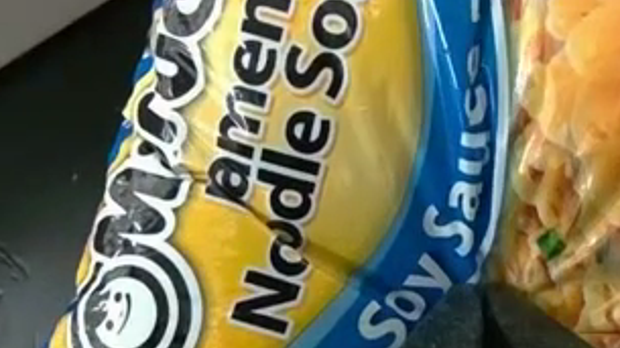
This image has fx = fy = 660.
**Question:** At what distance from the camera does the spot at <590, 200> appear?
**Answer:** The spot at <590, 200> has a depth from the camera of 8.1 centimeters.

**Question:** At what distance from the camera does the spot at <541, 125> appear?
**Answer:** The spot at <541, 125> has a depth from the camera of 8.3 centimeters.

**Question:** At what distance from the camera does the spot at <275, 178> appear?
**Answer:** The spot at <275, 178> has a depth from the camera of 8.7 centimeters.

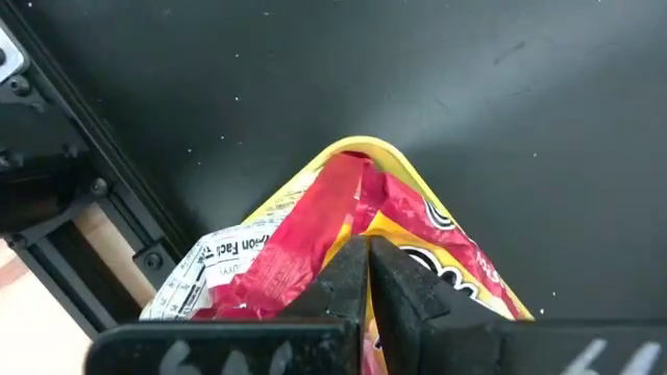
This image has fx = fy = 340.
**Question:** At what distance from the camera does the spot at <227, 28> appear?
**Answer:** The spot at <227, 28> has a depth from the camera of 16.9 centimeters.

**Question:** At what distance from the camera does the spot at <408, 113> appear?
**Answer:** The spot at <408, 113> has a depth from the camera of 18.3 centimeters.

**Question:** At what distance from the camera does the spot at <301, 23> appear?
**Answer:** The spot at <301, 23> has a depth from the camera of 17.0 centimeters.

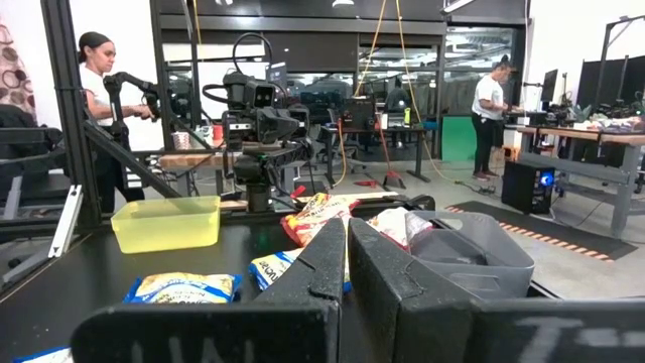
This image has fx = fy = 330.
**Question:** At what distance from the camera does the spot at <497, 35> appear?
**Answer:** The spot at <497, 35> has a depth from the camera of 511.8 centimeters.

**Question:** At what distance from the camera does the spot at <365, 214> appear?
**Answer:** The spot at <365, 214> has a depth from the camera of 78.5 centimeters.

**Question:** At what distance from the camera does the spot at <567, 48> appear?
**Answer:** The spot at <567, 48> has a depth from the camera of 412.5 centimeters.

